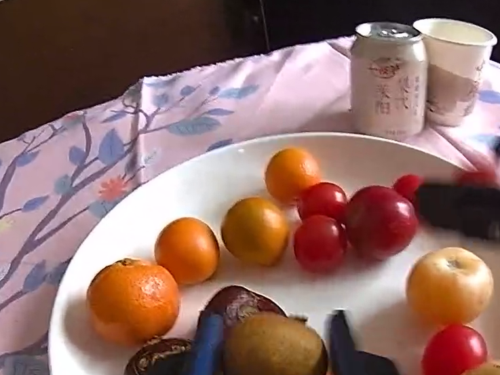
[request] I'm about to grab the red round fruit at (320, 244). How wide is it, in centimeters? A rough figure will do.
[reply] 3
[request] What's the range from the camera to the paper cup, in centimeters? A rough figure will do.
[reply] 29
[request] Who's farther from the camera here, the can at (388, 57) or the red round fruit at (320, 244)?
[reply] can
